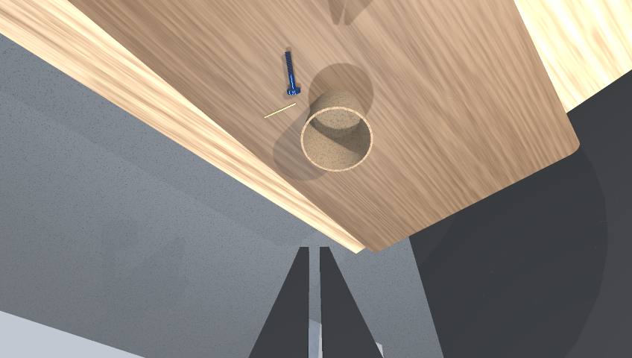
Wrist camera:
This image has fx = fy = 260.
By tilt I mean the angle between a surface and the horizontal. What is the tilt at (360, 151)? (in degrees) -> about 86°
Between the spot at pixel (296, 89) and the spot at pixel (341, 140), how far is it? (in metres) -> about 0.10 metres
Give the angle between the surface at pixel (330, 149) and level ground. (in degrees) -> about 85°
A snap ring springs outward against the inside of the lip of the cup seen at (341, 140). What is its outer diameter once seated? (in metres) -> about 0.08 metres
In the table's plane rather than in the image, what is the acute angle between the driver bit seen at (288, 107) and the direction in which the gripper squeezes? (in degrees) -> about 25°
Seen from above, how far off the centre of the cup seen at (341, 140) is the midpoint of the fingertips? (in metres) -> about 0.03 metres
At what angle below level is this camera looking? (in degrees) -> about 54°
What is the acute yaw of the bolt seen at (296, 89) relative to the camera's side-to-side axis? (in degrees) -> about 84°
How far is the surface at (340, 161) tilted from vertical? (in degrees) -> about 4°
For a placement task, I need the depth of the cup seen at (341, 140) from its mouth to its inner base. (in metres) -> about 0.08 metres
